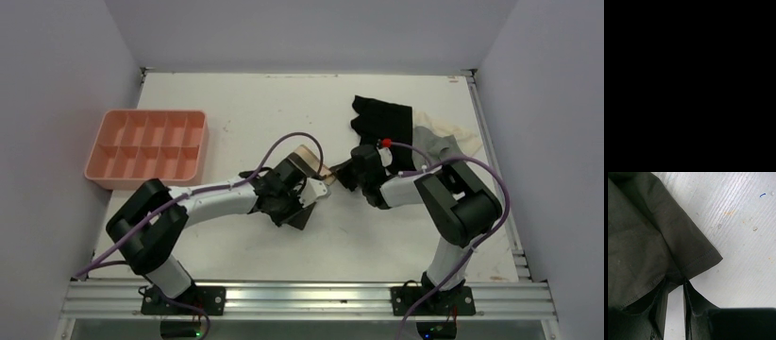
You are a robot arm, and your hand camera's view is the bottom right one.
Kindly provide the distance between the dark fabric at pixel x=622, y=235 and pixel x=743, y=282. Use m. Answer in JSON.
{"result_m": 0.142}
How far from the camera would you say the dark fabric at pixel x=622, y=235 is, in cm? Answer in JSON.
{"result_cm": 13.0}
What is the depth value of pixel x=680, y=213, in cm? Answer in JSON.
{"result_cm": 12.8}
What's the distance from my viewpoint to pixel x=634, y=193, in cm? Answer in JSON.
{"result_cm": 12.0}
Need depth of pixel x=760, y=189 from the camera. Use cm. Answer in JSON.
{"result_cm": 12.6}
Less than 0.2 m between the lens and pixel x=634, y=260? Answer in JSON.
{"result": true}
